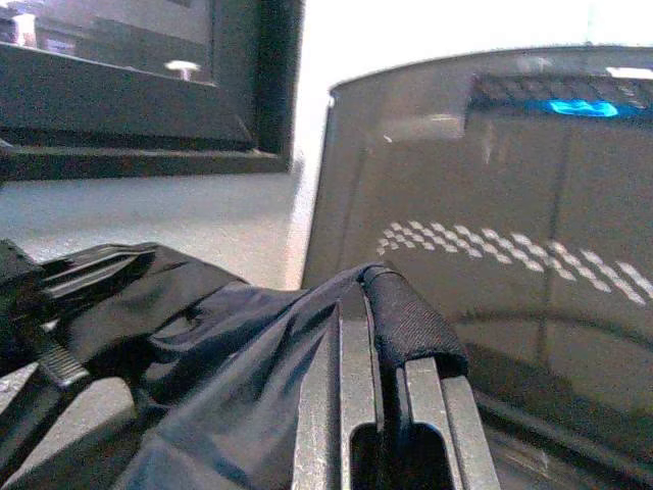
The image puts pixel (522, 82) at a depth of 11 inches.
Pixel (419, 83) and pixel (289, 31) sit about 13 inches from each other.
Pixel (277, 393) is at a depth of 5 inches.
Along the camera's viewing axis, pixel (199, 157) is 19 inches out.
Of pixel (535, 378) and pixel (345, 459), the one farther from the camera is pixel (535, 378).
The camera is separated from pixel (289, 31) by 23 inches.
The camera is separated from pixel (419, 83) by 13 inches.
